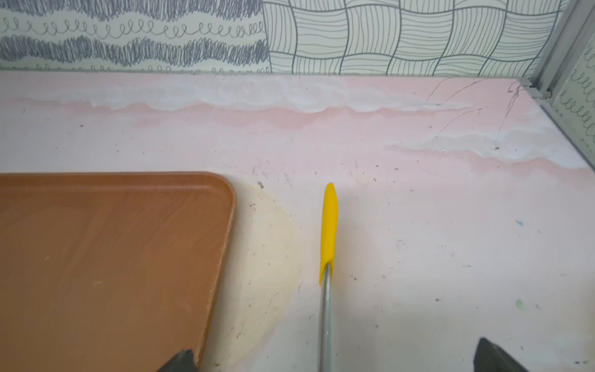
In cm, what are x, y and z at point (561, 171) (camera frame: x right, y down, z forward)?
(24.5, -1.3, 23.9)

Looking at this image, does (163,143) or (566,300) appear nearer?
(566,300)

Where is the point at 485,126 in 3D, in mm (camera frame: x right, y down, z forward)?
(202, -60, 289)

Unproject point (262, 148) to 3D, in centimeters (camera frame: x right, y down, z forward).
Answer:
(-3.1, -3.4, 28.9)

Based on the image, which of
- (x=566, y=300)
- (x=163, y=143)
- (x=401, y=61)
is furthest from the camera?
(x=401, y=61)

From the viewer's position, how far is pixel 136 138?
12.26 inches

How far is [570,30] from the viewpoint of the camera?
32.4 centimetres

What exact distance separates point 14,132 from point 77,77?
0.107 meters

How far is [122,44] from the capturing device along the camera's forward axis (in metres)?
0.423

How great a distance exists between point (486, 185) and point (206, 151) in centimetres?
26.0

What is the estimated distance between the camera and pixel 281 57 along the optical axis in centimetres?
40.6

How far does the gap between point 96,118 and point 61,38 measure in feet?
0.567

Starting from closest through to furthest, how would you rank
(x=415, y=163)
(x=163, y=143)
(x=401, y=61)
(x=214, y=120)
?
(x=415, y=163) → (x=163, y=143) → (x=214, y=120) → (x=401, y=61)

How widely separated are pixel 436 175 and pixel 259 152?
16.6 centimetres

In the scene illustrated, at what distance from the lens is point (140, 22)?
0.401 m

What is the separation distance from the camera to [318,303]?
0.182 meters

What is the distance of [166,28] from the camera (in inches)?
15.77

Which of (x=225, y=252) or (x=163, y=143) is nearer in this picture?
(x=225, y=252)

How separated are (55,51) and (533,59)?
651 millimetres

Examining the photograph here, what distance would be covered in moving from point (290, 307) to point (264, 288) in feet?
0.071

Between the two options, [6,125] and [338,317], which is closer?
[338,317]

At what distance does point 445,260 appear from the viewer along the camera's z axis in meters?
0.192

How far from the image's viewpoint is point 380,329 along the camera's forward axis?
167 millimetres
